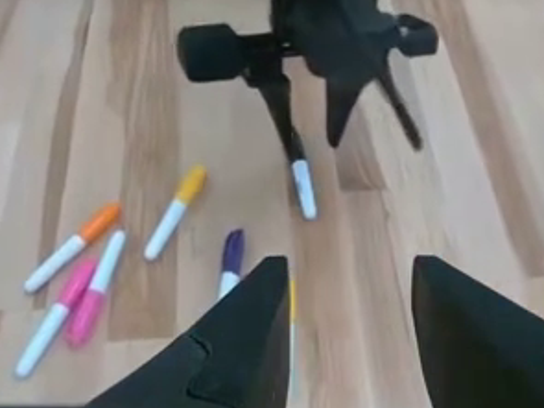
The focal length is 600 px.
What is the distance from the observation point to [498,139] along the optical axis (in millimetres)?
530

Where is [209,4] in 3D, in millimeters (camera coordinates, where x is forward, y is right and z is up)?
(604, -64, 203)

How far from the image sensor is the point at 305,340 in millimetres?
423

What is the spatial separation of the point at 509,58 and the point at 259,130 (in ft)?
0.892

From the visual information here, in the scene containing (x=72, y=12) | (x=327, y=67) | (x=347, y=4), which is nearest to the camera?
(x=347, y=4)

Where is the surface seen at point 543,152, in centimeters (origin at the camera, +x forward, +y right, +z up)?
(52.5, 24.3, 4.6)

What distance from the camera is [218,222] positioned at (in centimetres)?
47.0

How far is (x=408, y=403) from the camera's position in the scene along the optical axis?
40.4cm

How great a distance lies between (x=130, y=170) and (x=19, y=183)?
8.6cm

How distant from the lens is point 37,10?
58.6 centimetres

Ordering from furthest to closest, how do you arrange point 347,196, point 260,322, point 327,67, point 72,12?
point 72,12 → point 347,196 → point 327,67 → point 260,322

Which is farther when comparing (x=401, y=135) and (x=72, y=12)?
(x=72, y=12)

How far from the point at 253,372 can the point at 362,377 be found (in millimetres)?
364

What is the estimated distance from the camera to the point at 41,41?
56.3cm

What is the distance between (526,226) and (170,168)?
29.5cm

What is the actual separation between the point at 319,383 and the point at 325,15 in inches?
9.47

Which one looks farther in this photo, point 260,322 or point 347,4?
point 347,4

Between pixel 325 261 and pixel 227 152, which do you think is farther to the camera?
pixel 227 152

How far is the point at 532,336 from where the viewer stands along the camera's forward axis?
0.237 ft

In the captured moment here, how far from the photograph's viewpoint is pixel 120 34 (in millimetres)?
573

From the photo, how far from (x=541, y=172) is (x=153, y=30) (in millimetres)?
383

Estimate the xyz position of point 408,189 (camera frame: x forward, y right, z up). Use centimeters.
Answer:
(49.5, 11.4, 1.3)

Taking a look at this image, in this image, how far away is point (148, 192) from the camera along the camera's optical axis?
1.578 feet
